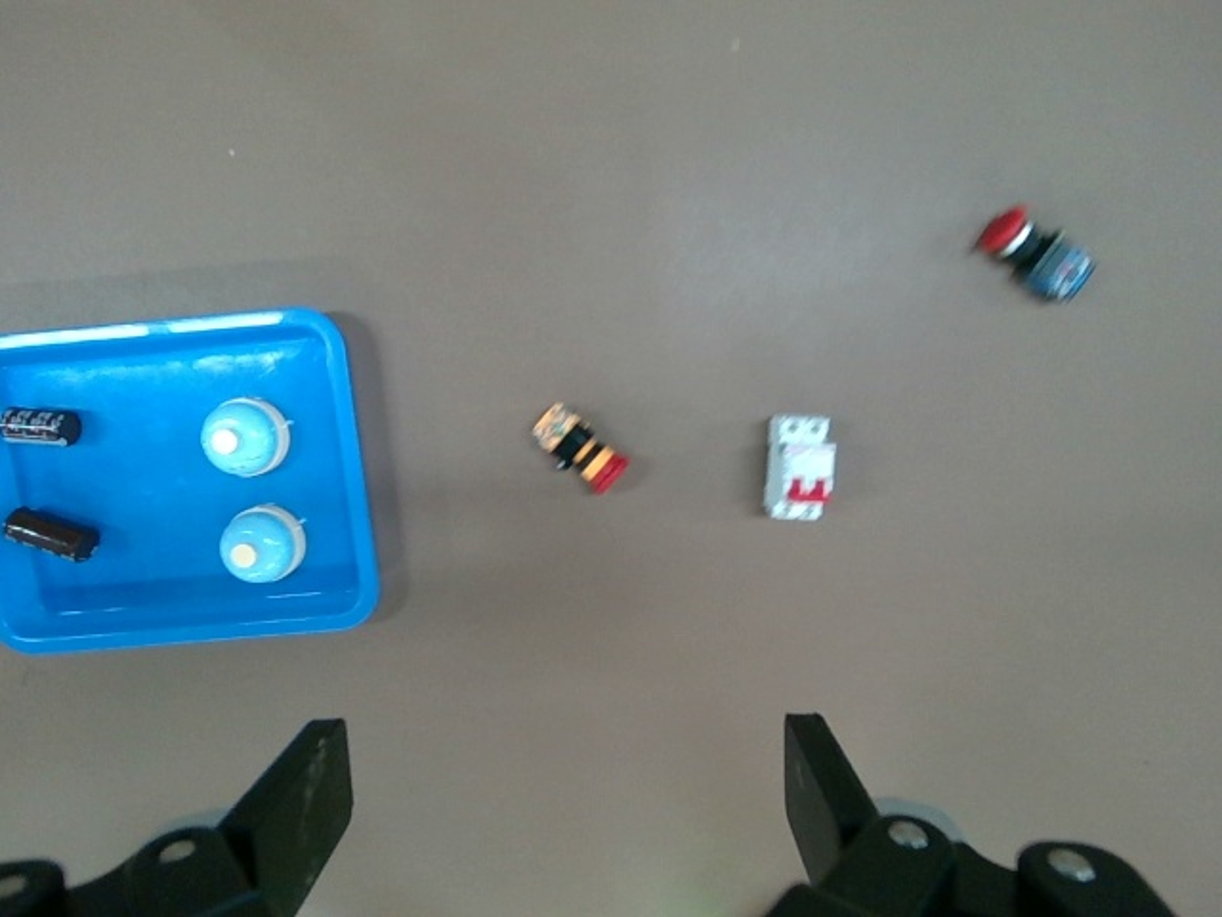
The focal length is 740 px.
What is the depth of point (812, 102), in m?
0.568
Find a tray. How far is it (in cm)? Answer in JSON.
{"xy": [142, 383], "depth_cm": 60.8}
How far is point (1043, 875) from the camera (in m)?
0.094
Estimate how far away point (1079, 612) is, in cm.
62.4
